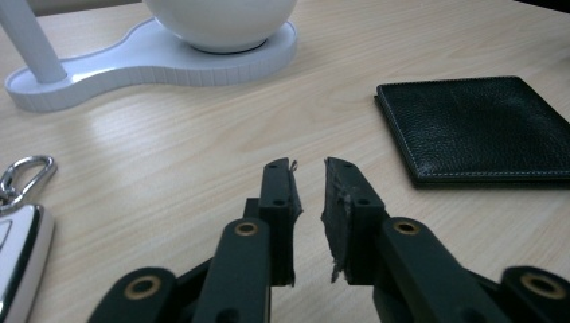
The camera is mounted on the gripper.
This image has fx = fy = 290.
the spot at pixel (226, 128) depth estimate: 202 millimeters
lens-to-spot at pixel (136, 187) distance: 162 millimeters
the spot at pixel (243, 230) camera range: 72 millimeters
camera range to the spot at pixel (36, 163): 174 millimeters
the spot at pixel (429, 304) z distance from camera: 49 millimeters
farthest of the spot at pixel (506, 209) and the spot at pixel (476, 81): the spot at pixel (476, 81)
